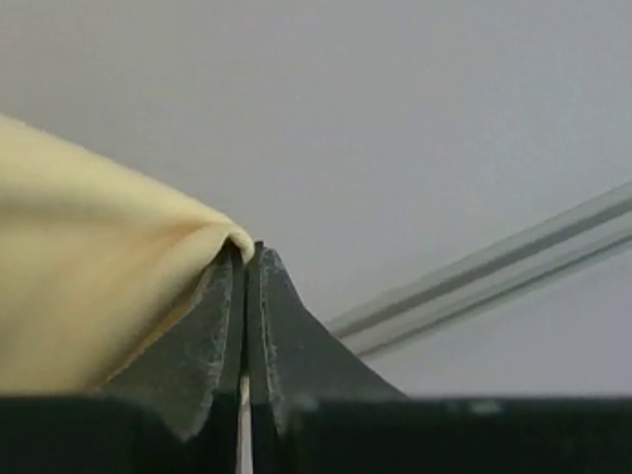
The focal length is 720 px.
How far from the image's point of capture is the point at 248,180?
1.300ft

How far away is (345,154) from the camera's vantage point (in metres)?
0.396

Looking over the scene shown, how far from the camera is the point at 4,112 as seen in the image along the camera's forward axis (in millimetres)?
324

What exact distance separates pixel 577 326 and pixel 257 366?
1.463 ft

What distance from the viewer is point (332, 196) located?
423 mm

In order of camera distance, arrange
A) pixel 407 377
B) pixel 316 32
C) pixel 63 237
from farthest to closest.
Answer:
1. pixel 407 377
2. pixel 316 32
3. pixel 63 237

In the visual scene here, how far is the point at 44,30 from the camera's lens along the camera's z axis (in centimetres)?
29.3

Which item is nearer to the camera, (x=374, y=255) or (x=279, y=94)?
(x=279, y=94)

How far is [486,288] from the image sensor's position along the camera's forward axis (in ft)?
1.648

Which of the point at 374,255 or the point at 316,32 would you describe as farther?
the point at 374,255

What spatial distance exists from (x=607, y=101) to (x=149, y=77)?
25.4 cm

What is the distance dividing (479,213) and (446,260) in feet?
0.165

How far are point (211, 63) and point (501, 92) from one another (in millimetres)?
157

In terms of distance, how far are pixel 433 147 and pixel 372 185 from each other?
0.042 meters

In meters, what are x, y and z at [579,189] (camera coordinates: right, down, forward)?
(0.166, -0.031, 0.467)

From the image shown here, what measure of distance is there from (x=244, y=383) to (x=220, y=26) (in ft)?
0.835

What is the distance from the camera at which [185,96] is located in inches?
13.33

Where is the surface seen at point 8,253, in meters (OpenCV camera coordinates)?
(-0.077, 0.004, 0.175)

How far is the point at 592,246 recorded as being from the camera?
48.5 cm

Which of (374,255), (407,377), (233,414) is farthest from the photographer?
(407,377)

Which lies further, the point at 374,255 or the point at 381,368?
the point at 381,368

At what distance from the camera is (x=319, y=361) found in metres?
0.090

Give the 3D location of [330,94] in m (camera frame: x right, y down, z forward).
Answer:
(0.007, -0.072, 0.358)
